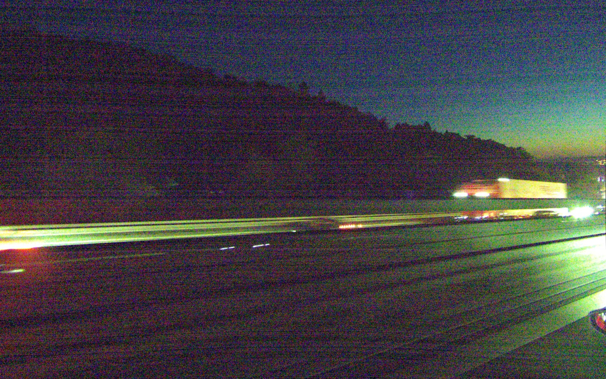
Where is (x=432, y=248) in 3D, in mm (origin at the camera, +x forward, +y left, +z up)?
(3630, -1489, -635)

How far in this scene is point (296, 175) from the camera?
59.3 metres

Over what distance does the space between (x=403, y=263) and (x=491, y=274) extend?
1.52 meters

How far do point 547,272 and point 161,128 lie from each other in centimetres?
8366

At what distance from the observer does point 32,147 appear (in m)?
64.8

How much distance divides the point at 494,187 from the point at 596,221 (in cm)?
2255

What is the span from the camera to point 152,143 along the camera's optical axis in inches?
1656

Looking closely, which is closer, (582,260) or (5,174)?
(582,260)

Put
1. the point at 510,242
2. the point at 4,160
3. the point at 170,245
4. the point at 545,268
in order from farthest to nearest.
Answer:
the point at 4,160 → the point at 545,268 → the point at 510,242 → the point at 170,245

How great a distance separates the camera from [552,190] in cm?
3244

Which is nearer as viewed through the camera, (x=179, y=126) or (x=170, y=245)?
(x=170, y=245)

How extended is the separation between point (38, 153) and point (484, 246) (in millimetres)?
82030

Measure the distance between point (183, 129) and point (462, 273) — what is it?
83194 millimetres

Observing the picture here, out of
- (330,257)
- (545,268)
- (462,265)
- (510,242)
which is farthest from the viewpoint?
(545,268)

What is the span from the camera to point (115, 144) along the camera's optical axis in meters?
37.0

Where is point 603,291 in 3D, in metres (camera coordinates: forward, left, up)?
(4.92, -4.73, -1.51)

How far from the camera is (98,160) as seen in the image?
35.2m

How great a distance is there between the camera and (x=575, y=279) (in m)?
5.61

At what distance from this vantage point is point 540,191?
30746 millimetres

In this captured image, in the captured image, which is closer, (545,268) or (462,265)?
(462,265)

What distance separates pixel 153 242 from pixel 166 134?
79007mm

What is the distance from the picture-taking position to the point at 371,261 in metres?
3.17

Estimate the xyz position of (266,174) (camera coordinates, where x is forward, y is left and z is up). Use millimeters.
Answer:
(48406, 6023, 2621)
